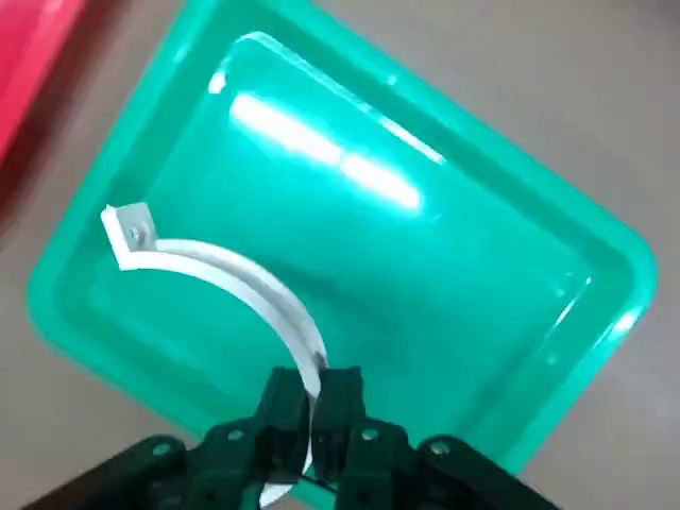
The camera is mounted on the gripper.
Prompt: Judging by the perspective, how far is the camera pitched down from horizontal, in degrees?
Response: 83 deg

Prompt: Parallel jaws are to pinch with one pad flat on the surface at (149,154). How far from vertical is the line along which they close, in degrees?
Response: 62 deg

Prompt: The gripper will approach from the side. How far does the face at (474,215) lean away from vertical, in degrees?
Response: 90 deg

